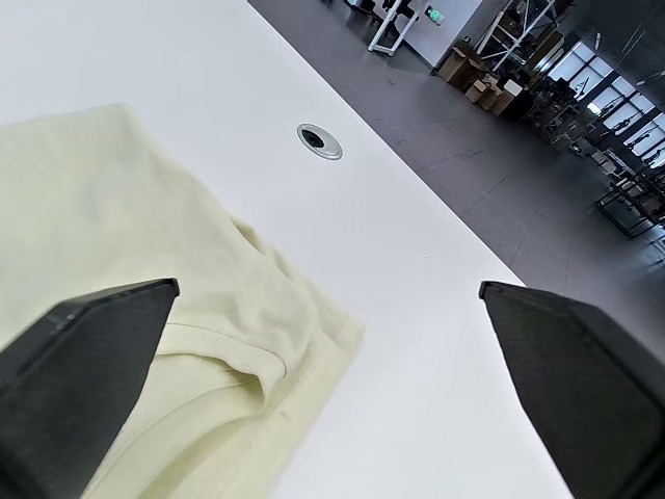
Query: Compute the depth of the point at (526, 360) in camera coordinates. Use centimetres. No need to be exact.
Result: The depth is 8 centimetres.
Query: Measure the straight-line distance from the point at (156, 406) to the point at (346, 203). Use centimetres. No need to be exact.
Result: Approximately 24 centimetres.
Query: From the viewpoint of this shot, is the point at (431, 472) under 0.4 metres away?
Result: Yes
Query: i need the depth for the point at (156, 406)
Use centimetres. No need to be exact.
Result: 14 centimetres.
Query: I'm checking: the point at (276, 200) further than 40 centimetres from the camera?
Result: No
